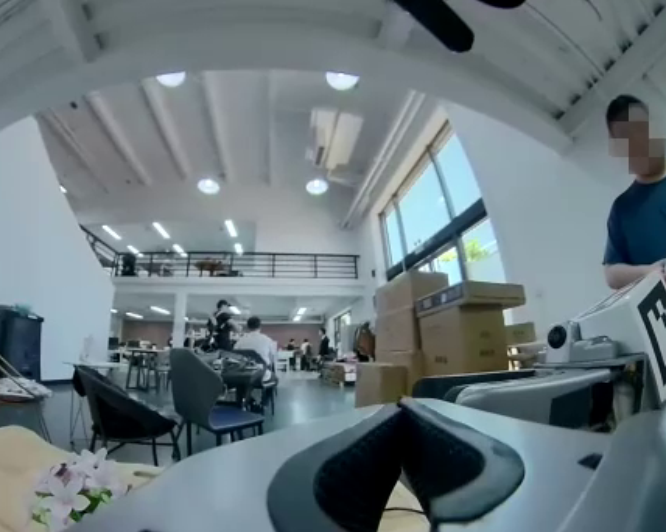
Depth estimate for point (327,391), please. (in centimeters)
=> 400.9 centimeters
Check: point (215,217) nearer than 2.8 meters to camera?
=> No
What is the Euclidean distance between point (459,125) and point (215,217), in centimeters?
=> 601.0 centimeters
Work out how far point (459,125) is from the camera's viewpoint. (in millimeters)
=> 3004 millimeters
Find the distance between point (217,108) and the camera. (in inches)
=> 168.1 inches
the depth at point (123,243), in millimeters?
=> 6285 millimeters
